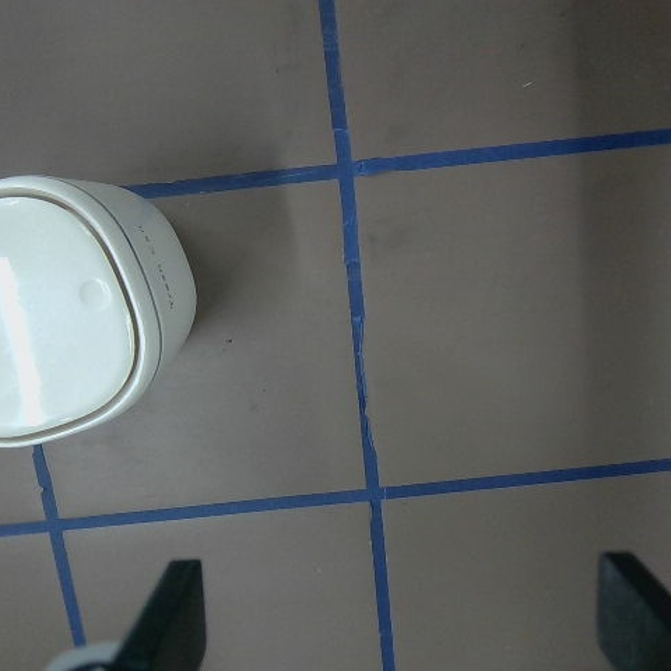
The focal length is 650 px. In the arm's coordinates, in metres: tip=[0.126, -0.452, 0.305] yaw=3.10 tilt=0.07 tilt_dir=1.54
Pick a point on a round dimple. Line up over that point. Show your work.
Round dimple: pixel (95, 297)
Where the gripper would land: (365, 347)
Error right in the picture ≈ -0.134 m
Error up in the picture ≈ 0.053 m
Picture right, in the arm's axes = (cos(yaw), sin(yaw)) = (cos(3.10), sin(3.10)) = (-0.999, 0.042)
Picture up, in the arm's axes = (-sin(yaw), cos(yaw)) = (-0.042, -0.999)
Move = error right × picture right + error up × picture up = -0.134 × (-0.999, 0.042) + 0.053 × (-0.042, -0.999) = (0.132, -0.059) m
Goal = tip + move = (0.126, -0.452) + (0.132, -0.059) = (0.258, -0.511) m
Length of the move = √(0.132² + (-0.059)²) = 0.145 m
Lined up before the move (within 0.02 m)? 0.145 ≥ 0.02, so no
